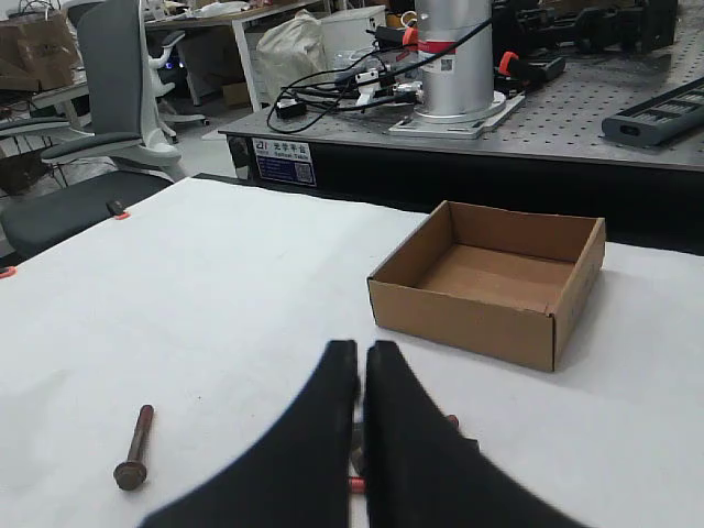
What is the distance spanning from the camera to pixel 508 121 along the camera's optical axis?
2.261ft

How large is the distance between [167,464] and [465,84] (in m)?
0.543

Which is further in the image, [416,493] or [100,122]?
[100,122]

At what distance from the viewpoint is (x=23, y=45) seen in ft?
4.882

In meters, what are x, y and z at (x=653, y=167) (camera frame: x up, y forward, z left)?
(0.072, 0.546, -0.296)

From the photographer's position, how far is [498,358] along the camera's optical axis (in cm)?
39.7

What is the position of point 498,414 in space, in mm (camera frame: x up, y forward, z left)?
(-114, 356, -92)

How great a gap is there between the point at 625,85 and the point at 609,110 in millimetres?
101

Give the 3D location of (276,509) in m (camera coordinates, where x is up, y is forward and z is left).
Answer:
(-0.033, 0.066, 0.010)

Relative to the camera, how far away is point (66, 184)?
1.726m

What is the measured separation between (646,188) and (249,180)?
536mm

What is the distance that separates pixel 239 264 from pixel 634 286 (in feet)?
1.266

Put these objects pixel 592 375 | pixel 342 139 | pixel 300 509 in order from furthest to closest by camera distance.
pixel 342 139 → pixel 592 375 → pixel 300 509

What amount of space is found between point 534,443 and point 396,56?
0.668 metres

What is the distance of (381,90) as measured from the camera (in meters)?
0.815

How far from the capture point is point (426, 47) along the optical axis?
67.1 cm

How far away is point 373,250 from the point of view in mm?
569

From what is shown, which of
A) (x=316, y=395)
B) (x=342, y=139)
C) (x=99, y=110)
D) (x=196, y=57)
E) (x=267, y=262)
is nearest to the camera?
(x=316, y=395)

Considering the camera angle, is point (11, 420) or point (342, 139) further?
point (342, 139)

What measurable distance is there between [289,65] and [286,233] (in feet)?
6.461

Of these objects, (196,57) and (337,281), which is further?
(196,57)

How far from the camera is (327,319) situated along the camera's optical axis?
0.477 metres

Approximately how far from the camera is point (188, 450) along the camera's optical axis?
0.374 m
